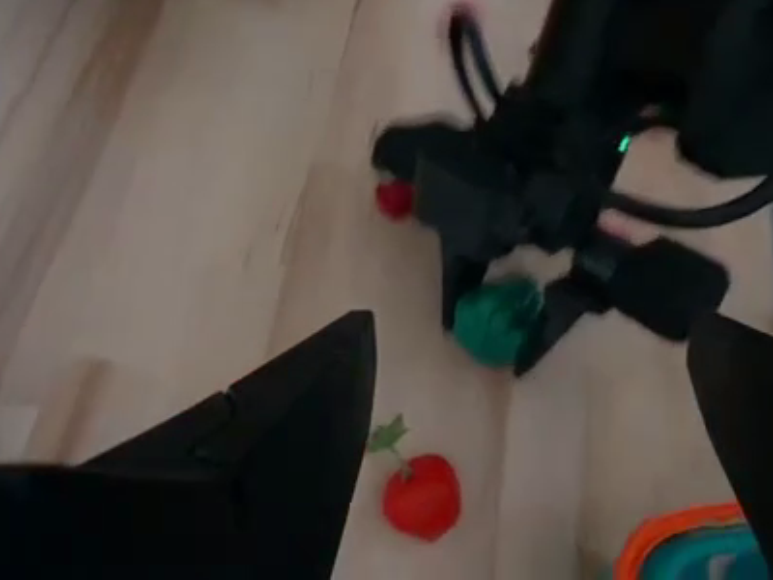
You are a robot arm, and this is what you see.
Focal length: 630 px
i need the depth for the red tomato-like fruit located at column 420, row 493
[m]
0.301 m
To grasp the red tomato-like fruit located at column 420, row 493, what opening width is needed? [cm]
3.8 cm
